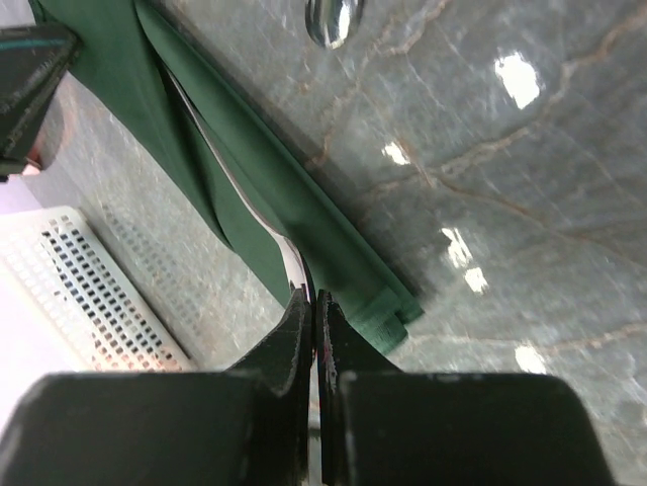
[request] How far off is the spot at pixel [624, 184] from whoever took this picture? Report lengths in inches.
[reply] 3.8 in
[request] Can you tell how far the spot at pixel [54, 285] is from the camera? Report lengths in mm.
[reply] 433 mm
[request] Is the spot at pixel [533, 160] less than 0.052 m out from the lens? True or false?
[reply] false
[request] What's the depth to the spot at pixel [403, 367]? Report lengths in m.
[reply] 0.201 m
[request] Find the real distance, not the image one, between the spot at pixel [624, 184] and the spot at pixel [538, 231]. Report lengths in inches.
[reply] 1.0 in
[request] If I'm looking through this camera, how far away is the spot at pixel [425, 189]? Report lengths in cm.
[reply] 13.6 cm
